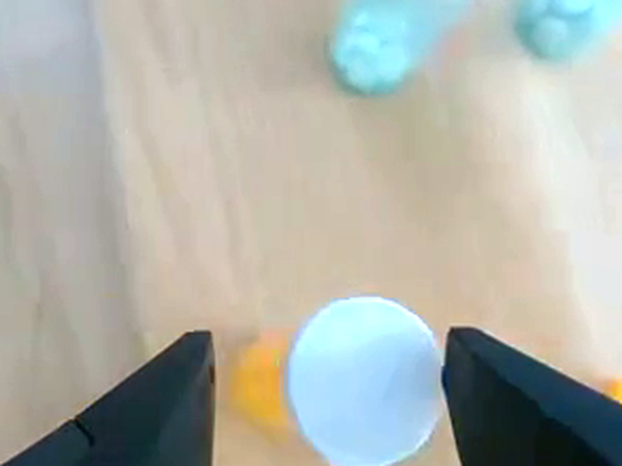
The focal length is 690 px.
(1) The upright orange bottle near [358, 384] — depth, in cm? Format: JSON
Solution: {"value_cm": 10.5}
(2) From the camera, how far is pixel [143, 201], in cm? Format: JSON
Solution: {"value_cm": 16.6}
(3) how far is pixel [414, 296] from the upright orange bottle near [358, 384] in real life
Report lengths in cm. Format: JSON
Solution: {"value_cm": 7.2}
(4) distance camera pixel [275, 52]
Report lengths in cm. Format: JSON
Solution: {"value_cm": 17.9}
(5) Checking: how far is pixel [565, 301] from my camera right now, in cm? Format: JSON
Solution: {"value_cm": 18.2}
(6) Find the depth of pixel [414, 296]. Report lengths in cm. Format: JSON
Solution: {"value_cm": 17.5}
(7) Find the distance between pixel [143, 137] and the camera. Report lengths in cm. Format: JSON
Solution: {"value_cm": 16.9}
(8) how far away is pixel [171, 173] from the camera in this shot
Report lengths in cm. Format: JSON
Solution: {"value_cm": 16.8}
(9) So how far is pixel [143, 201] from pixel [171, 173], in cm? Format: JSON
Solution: {"value_cm": 1.0}
